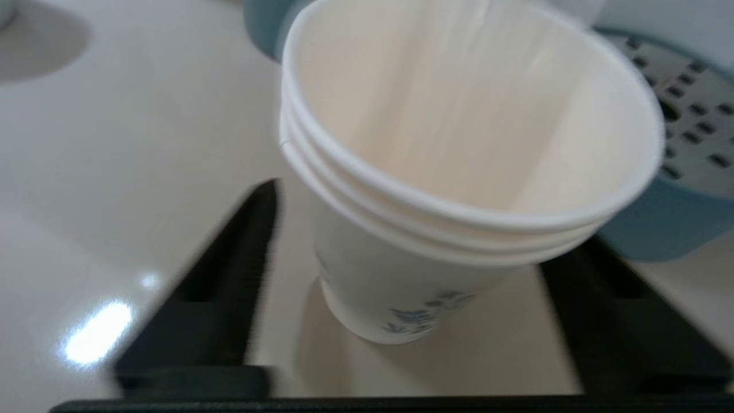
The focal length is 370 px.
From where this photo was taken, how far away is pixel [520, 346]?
Looks like 0.159 m.
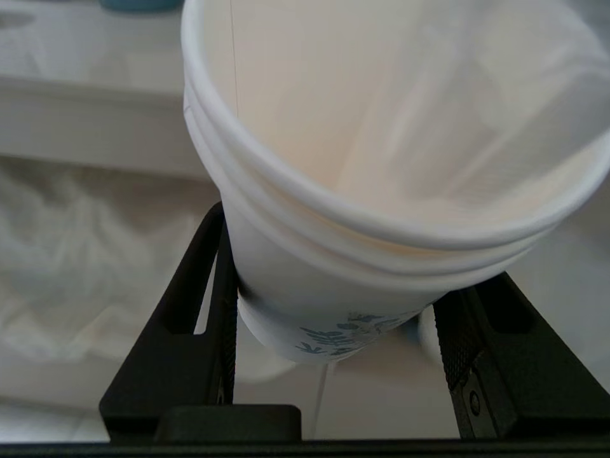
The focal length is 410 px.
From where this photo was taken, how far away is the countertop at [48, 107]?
Looks like 0.426 m.
